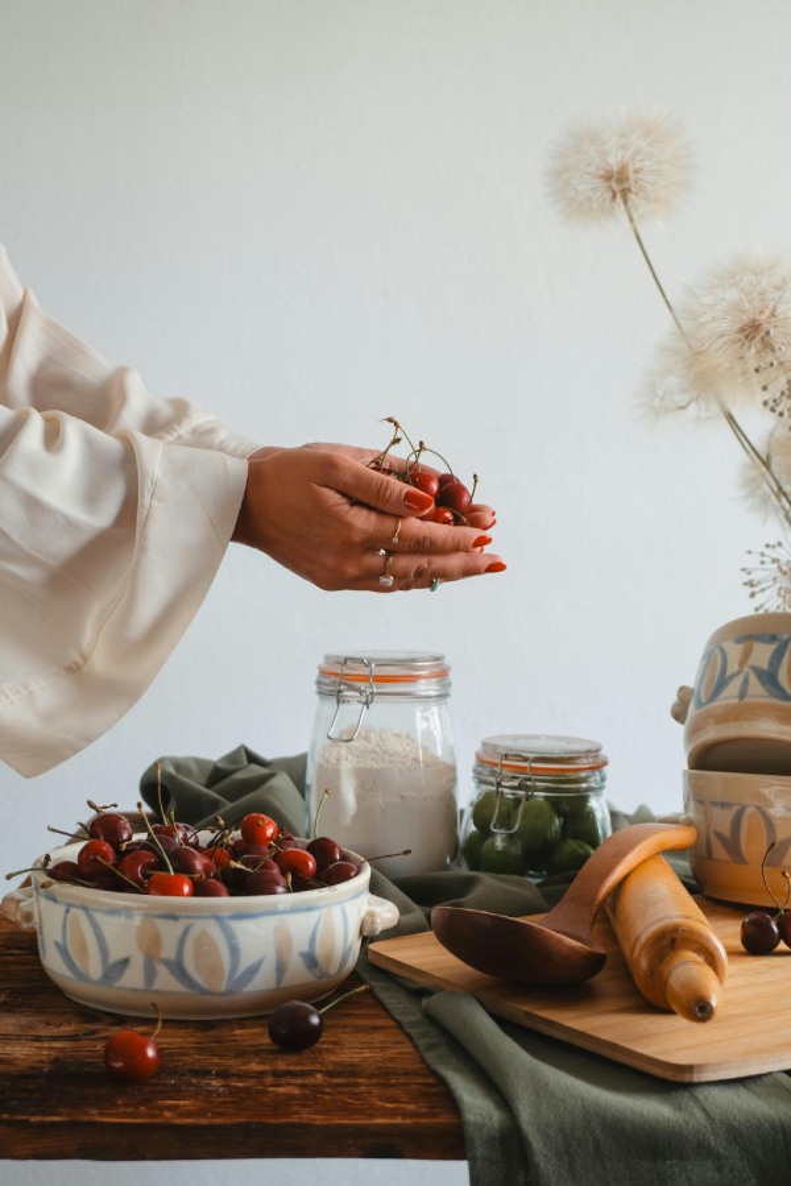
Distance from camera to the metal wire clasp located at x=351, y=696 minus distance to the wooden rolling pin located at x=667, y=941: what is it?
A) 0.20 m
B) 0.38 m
B) 0.38 m
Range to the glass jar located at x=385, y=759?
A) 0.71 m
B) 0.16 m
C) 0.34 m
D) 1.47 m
D) 1.47 m
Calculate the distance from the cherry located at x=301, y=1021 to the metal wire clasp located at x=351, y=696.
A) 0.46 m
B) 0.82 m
A) 0.46 m
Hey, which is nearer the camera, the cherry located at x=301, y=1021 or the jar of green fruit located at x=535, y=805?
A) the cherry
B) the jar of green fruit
A) the cherry
